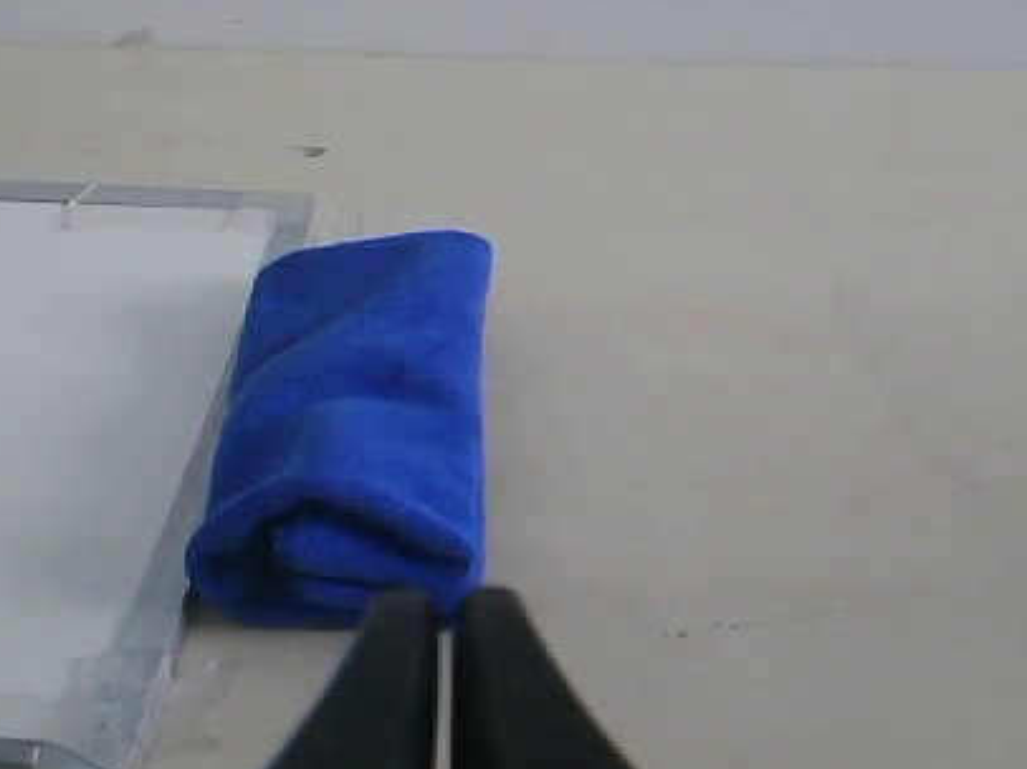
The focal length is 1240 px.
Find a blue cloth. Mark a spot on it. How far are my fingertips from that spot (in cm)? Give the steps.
Where the fingertips would meet: at (456, 673), depth ≈ 12.0 cm
Blue cloth: at (345, 497), depth ≈ 33.1 cm
Forward = object depth − fingertip depth = 33.1 − 12.0 = 21.1 cm
Right of the fingertips ≈ -3.1 cm
Down from the fingertips ≈ 0.9 cm
Straight-line distance = √(forward² + right² + down²) = √(21.1² + (-3.1)² + 0.9²) = 21.3 cm
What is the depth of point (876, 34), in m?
0.644
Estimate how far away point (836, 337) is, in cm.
46.5
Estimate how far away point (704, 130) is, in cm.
60.6
